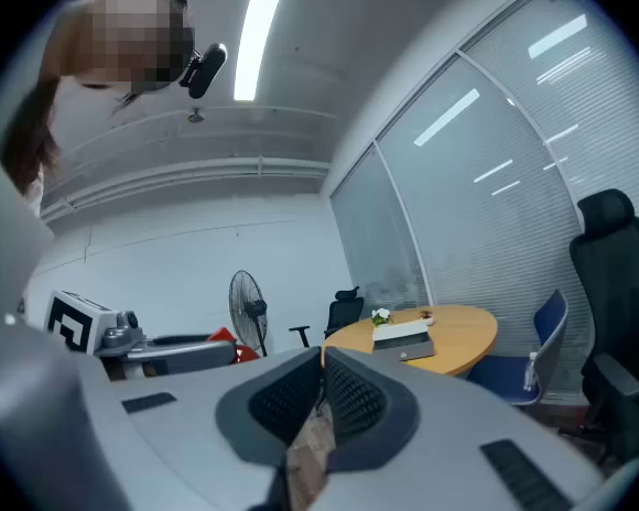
Measure how far the spot at column 210, row 187 and the spot at column 196, row 227 are from each other. In cm, please.
68 cm

Along the viewing direction, how far away is the spot at column 196, row 227 in cm?
198 cm

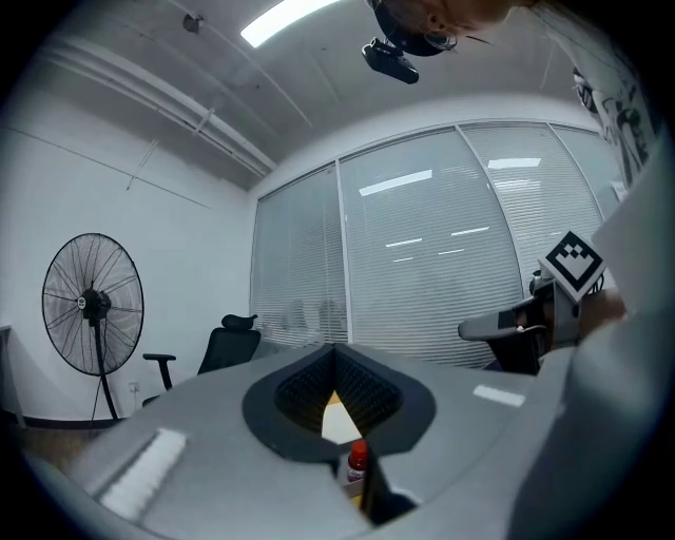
Measure how far the spot at column 307, row 232 and the spot at column 375, row 134 are from each other. In cm, please.
114 cm

Along the viewing direction, how far away is the spot at column 409, row 239 in cm?
97 cm

